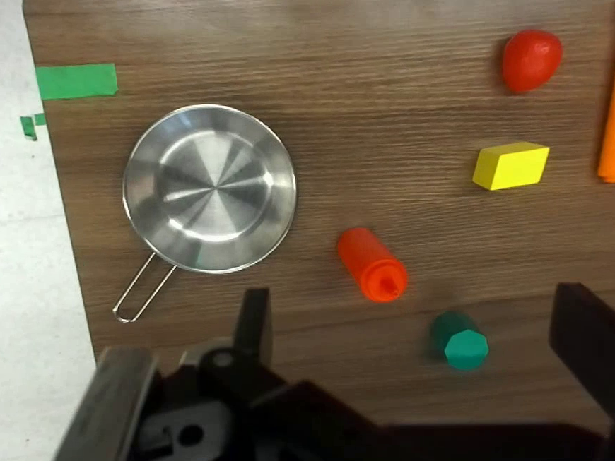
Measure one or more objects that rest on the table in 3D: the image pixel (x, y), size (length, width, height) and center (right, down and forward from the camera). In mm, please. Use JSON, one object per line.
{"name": "orange bottle", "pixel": [380, 277], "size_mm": [43, 34, 89], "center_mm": [51, 23, 423]}
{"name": "red toy tomato", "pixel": [531, 57], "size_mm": [45, 38, 34], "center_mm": [177, -134, 417]}
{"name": "green hexagonal block", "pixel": [454, 334], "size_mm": [36, 31, 81], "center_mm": [127, 85, 448]}
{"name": "yellow block", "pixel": [511, 165], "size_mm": [51, 33, 36], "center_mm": [170, -56, 436]}
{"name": "silver metal pan", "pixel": [208, 188], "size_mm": [177, 135, 21], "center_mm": [-82, -13, 441]}

